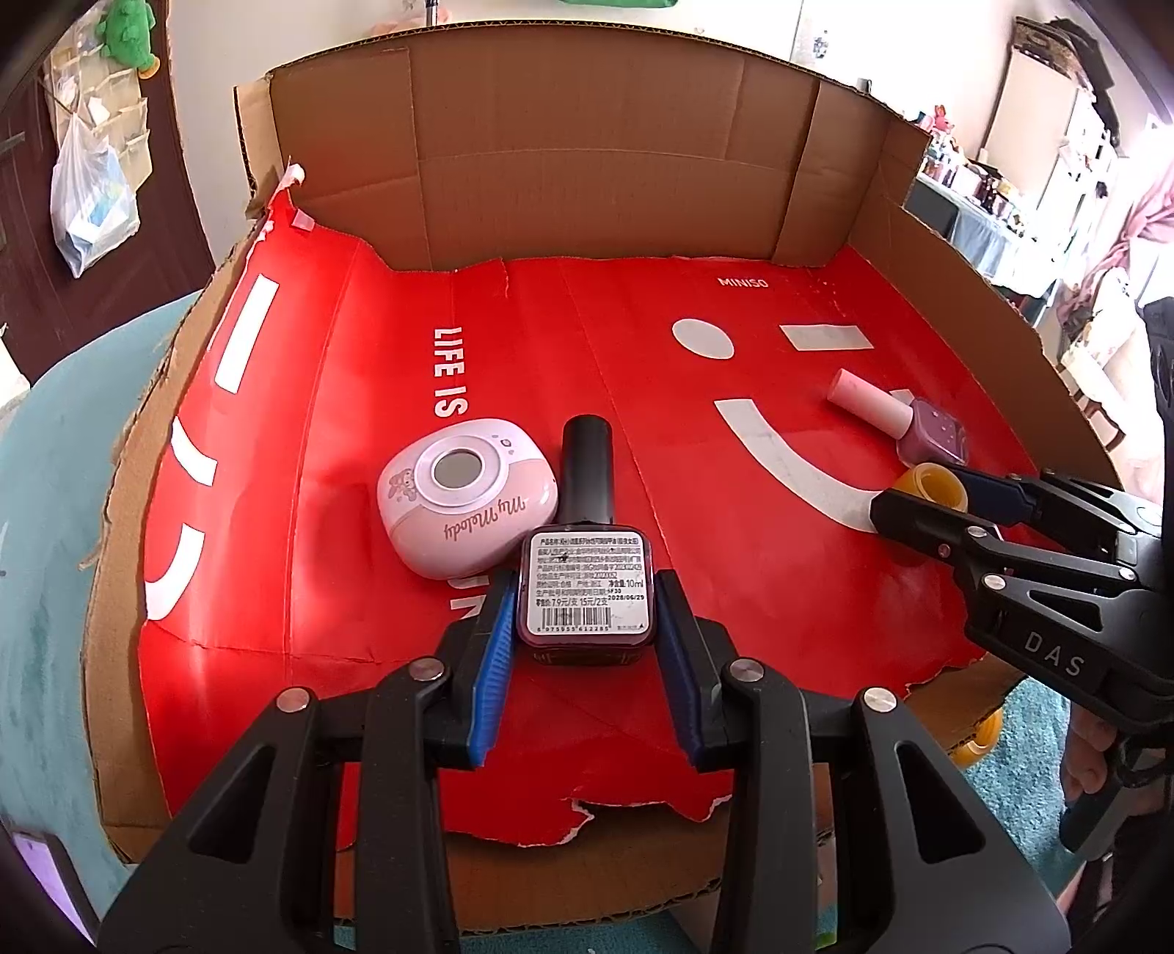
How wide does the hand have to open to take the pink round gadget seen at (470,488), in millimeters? That'd be about 50 mm.
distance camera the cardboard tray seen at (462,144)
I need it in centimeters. Approximately 17.1 cm.
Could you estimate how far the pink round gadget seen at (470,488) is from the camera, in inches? The depth is 4.7 in.
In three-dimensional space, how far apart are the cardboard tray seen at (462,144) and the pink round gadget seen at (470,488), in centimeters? 17.1 cm or so.
